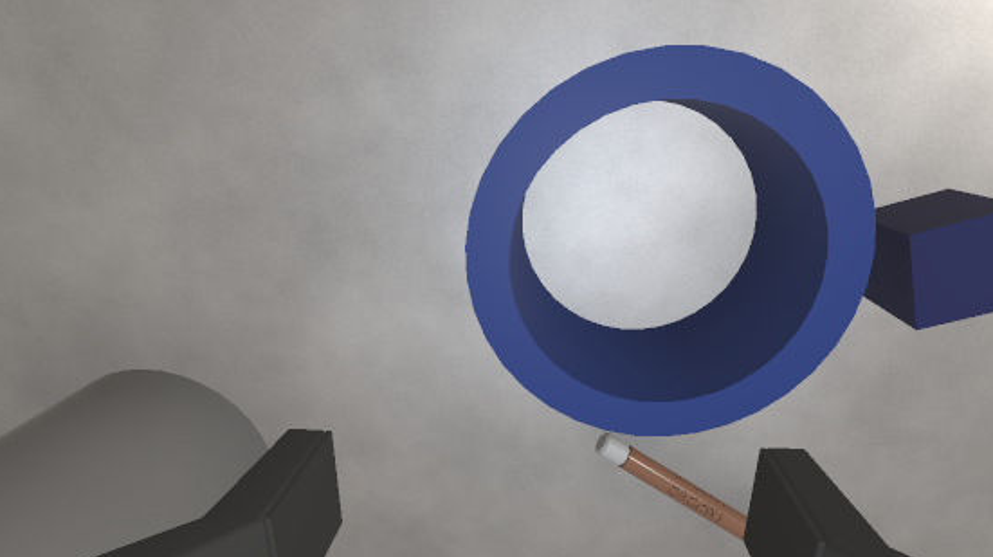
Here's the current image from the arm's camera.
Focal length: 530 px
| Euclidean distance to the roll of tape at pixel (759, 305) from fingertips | 0.085 meters |
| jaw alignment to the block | 0.109 meters right; 0.036 meters up |
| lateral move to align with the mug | 0.129 meters left |
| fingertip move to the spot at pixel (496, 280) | 0.012 meters left; 0.035 meters up; 0.033 meters forward |
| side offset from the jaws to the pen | 0.047 meters right |
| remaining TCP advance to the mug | 0.031 meters |
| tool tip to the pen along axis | 0.073 meters |
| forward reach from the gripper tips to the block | 0.051 meters |
